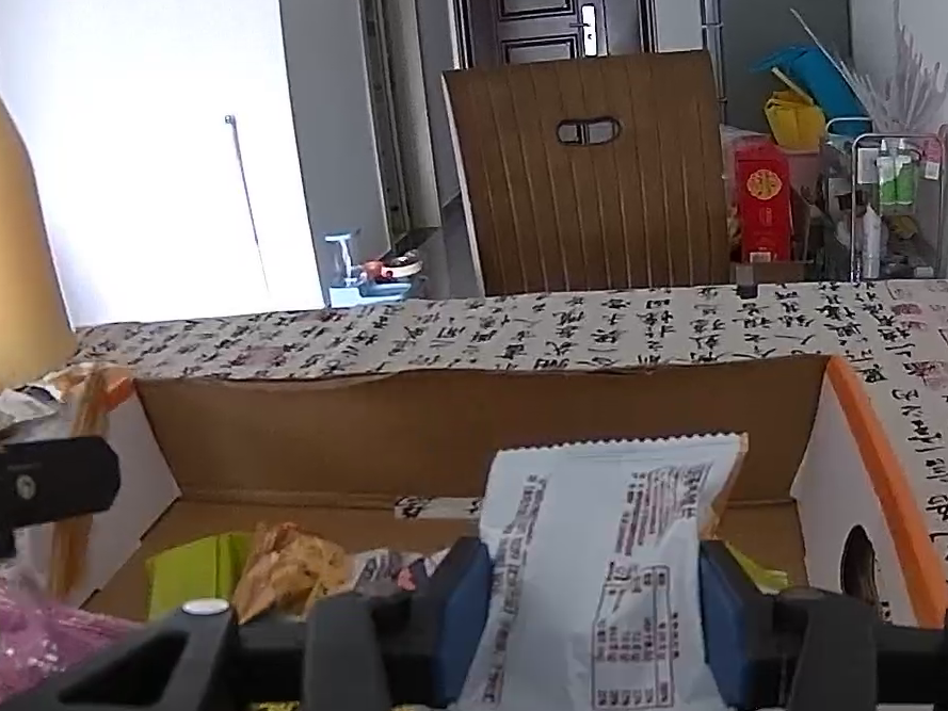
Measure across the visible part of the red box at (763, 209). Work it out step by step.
True size ~ 29.0 cm
Edges: (761, 141), (766, 261)
Size in pixels = sqrt((766 - 761)**2 + (261 - 141)**2) = 120 px
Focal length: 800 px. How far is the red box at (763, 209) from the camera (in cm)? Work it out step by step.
Depth = focal length * true size / size in pixels = 800 * 29.0 / 120 = 193.3 cm
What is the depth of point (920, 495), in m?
0.330
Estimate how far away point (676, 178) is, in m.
1.137
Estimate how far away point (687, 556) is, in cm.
14.0
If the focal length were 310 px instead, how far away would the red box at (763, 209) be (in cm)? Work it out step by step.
Depth = focal length * true size / size in pixels = 310 * 29.0 / 120 = 74.9 cm
